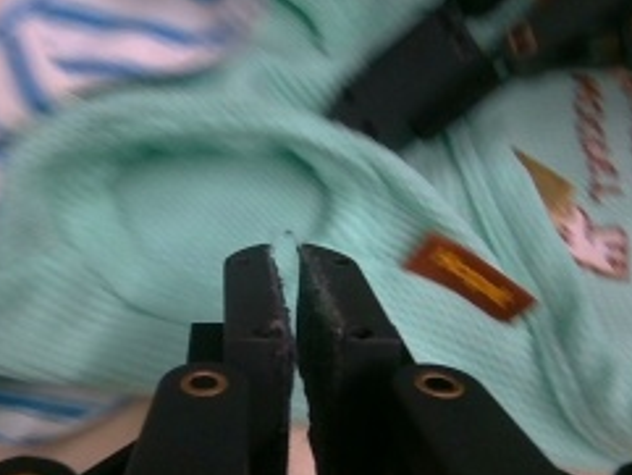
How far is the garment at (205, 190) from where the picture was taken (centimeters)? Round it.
14

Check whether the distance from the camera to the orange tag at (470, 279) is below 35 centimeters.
Yes.

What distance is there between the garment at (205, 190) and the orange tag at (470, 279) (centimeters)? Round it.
7

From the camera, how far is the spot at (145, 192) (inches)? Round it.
5

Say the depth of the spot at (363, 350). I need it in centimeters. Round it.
8

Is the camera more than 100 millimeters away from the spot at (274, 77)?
Yes.

